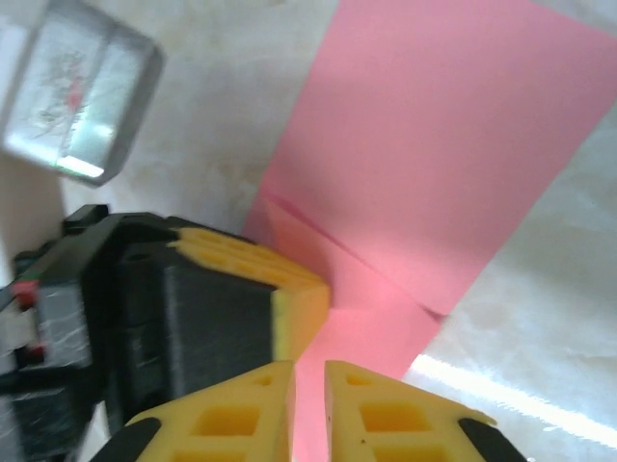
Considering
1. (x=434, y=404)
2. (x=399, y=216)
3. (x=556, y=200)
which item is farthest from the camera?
(x=399, y=216)

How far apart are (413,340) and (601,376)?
0.06 metres

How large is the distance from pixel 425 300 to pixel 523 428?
51 millimetres

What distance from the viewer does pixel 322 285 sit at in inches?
5.87

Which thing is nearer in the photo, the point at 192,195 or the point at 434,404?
the point at 434,404

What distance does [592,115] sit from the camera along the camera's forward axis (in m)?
0.10

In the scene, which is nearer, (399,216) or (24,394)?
(24,394)

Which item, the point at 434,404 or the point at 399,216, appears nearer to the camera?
the point at 434,404

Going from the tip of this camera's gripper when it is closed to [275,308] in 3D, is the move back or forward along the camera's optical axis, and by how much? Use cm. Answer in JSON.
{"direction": "forward", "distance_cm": 2.4}

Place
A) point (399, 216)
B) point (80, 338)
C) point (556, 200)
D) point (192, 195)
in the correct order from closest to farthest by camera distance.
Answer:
point (80, 338), point (556, 200), point (399, 216), point (192, 195)

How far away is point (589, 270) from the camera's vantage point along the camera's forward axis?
0.11m

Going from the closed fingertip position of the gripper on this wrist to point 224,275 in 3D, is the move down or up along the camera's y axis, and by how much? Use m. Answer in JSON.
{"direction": "up", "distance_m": 0.023}

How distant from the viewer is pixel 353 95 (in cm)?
14.1

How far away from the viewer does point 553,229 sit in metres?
0.11

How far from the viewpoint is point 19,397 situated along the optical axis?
82 mm

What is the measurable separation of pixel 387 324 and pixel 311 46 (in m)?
0.11

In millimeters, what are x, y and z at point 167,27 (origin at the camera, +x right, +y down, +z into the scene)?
(-71, -104, 188)

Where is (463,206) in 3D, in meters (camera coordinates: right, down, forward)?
(0.051, -0.009, 0.125)

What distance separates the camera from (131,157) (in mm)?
217

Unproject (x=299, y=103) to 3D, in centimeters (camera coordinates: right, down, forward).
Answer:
(-0.4, -5.3, 15.3)

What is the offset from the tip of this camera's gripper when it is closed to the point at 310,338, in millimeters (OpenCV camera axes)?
(0, 2, 45)

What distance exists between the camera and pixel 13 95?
0.276 feet

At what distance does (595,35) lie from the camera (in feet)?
0.33

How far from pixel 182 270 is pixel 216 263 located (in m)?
0.01

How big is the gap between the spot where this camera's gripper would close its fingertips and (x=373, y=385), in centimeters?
2.2

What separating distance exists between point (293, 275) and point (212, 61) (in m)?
0.11

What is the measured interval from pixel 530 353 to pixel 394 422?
0.238 ft
